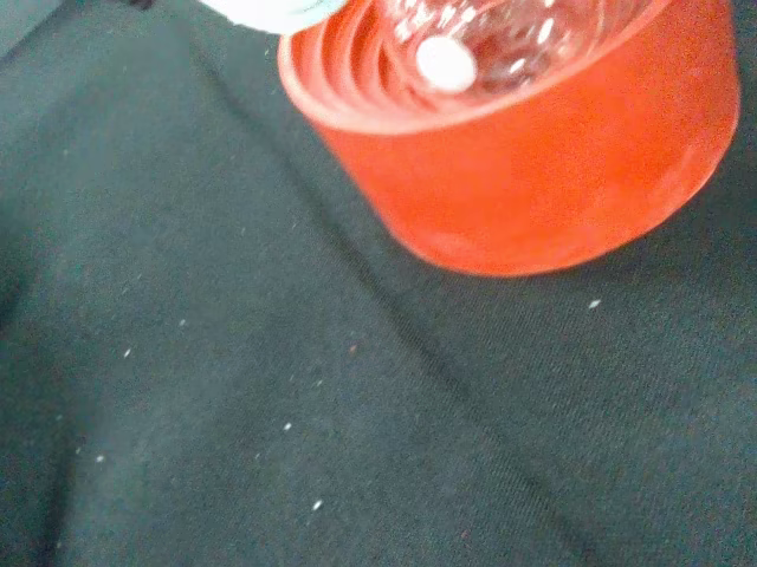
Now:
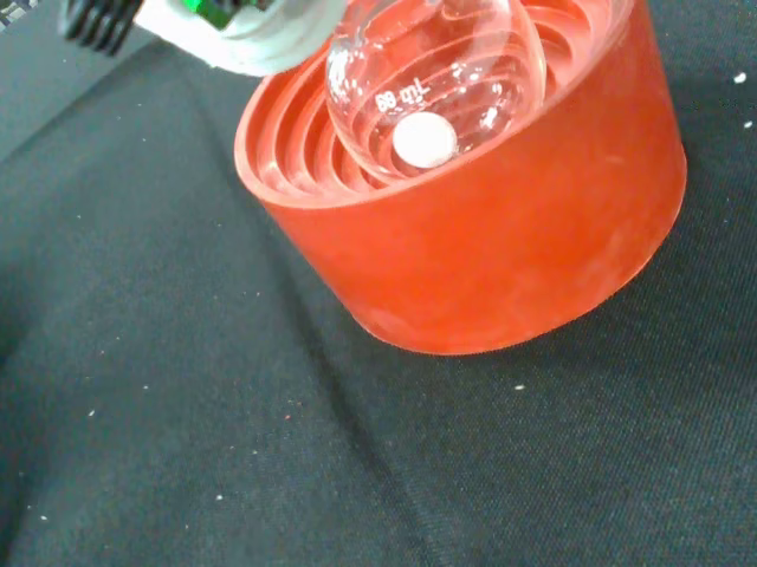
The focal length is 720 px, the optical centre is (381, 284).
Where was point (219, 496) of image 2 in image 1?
[287, 425]
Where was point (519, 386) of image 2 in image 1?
[594, 303]
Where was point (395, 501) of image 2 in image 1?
[480, 419]
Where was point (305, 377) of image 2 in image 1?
[361, 305]
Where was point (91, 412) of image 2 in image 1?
[127, 351]
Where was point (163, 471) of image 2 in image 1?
[222, 405]
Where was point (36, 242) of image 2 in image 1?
[21, 180]
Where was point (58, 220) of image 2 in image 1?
[42, 156]
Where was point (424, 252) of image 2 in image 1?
[511, 171]
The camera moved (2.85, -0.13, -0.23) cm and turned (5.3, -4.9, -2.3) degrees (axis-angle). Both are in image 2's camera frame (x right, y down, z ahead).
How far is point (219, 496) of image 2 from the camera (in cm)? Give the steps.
Same point in image 1: (287, 425)
Lens distortion: small
With the camera's turn undone = (287, 425) rotated by (-5.3, 4.9, 2.3) degrees = (341, 491)
Parallax in x = 341 - 219 = 122 px
Pixels from centre = 341 - 381 = -40 px
Depth = (focal length × move right - pixels from centre × move ahead) / parallax = (720 × 2.85 - (-40) × (-0.23)) / 122 = (2052 - 9.2) / 122 = 2042.8 / 122 = 16.7 cm
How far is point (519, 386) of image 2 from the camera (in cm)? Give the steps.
Same point in image 1: (594, 303)
Lens distortion: small
With the camera's turn undone = (594, 303) rotated by (-5.3, 4.9, 2.3) degrees = (662, 382)
Parallax in x = 662 - 519 = 143 px
Pixels from centre = 662 - 381 = 281 px
Depth = (focal length × move right - pixels from centre × move ahead) / parallax = (720 × 2.85 - 281 × (-0.23)) / 143 = (2052 - (-64.63)) / 143 = 2116.63 / 143 = 14.8 cm
